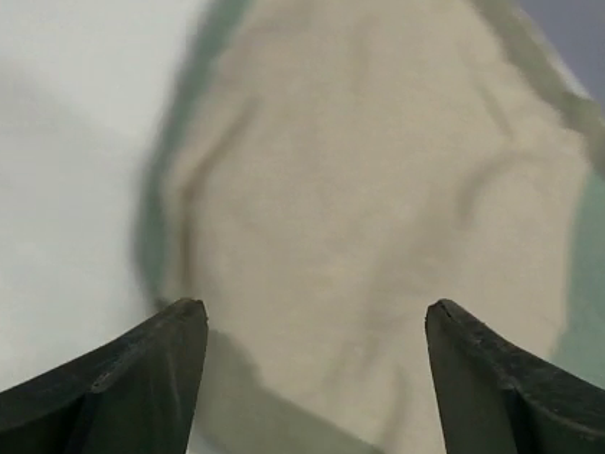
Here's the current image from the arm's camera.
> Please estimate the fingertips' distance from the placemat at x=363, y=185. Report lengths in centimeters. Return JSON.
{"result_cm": 18.5}
